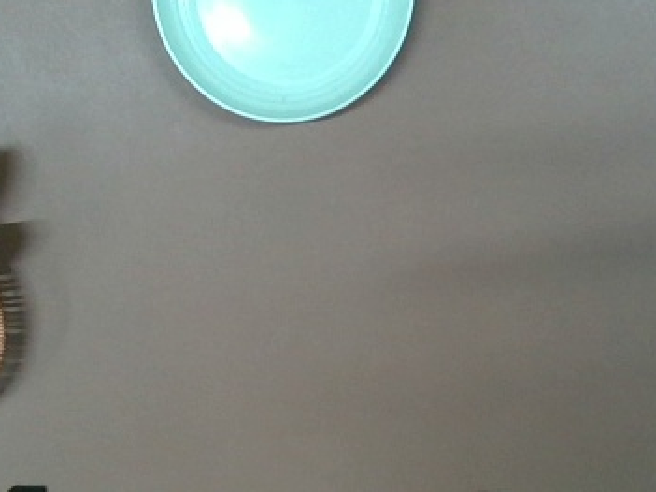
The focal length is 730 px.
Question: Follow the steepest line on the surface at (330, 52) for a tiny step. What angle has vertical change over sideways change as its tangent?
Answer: 5 degrees

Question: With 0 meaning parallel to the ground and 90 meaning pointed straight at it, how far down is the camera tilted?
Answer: 78 degrees

